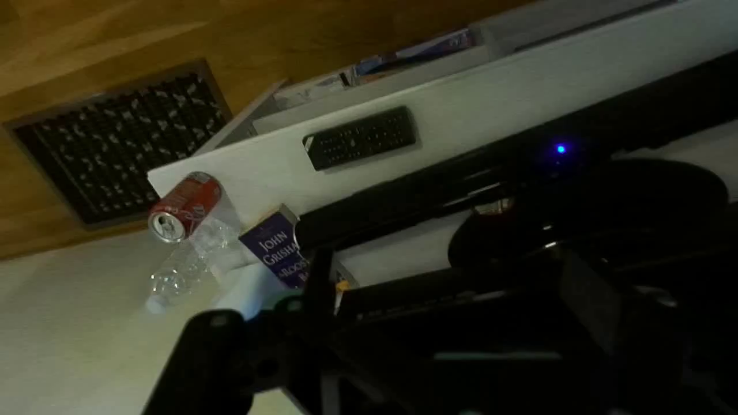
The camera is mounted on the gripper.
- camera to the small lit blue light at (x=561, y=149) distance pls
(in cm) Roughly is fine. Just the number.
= 53
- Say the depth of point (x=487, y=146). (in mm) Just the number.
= 580
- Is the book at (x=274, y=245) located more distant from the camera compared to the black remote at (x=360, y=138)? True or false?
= true
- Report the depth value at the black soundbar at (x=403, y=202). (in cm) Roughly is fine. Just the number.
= 61
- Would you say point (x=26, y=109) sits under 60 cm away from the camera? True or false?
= false
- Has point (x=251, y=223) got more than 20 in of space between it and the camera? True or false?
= true
